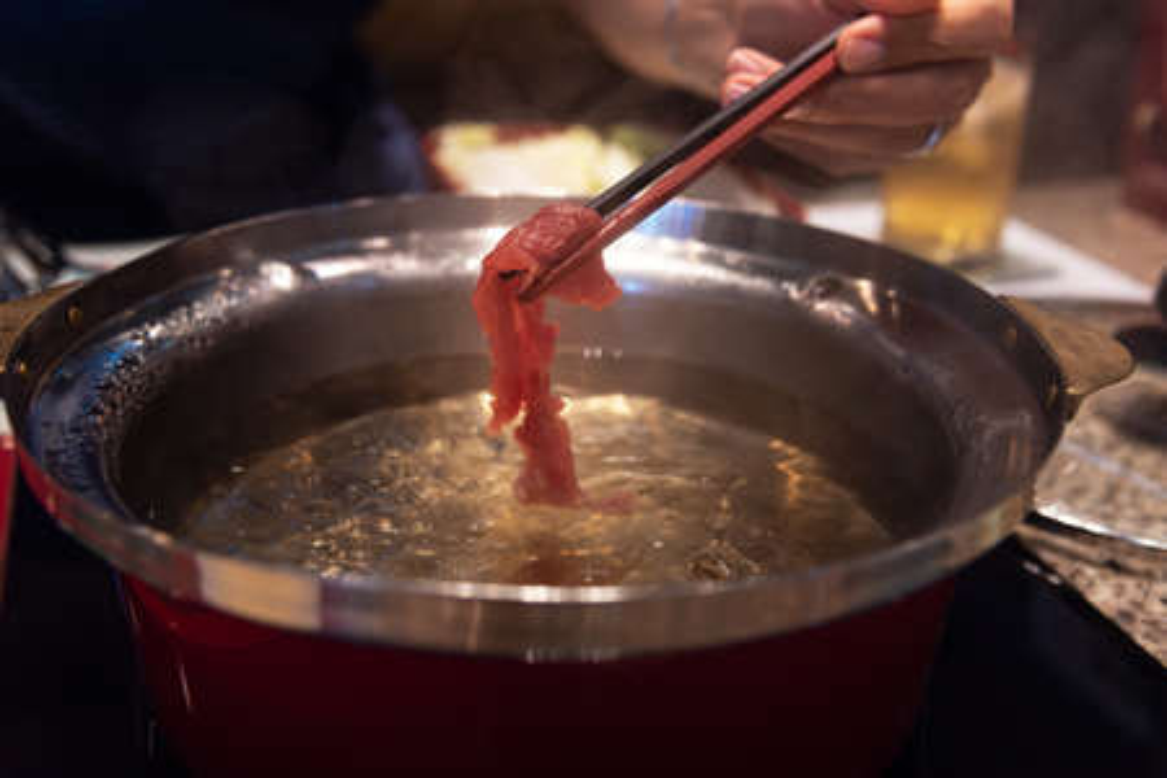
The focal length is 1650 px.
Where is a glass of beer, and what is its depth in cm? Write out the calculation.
Position in the image: (963, 177)
Endpoints: (919, 255), (1025, 63)
Apparent size = sqrt((1025 - 919)**2 + (255 - 63)**2) = 219 px
Actual size ~ 11.2 cm
Distance from the camera = focal length * actual size / apparent size = 1650 * 11.2 / 219 = 84.4 cm
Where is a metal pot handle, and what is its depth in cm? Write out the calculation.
Position in the image: (1074, 351)
Endpoints: (1002, 299), (1116, 382)
Apparent size = sqrt((1116 - 1002)**2 + (382 - 299)**2) = 141 px
Actual size ~ 4.3 cm
Distance from the camera = focal length * actual size / apparent size = 1650 * 4.3 / 141 = 50.3 cm
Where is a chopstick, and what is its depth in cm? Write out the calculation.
Position in the image: (691, 156)
Endpoints: (519, 294), (841, 32)
Apparent size = sqrt((841 - 519)**2 + (294 - 32)**2) = 415 px
Actual size ~ 13.2 cm
Distance from the camera = focal length * actual size / apparent size = 1650 * 13.2 / 415 = 52.5 cm
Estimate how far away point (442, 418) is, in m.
0.60
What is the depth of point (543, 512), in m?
0.54
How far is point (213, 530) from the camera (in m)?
0.53
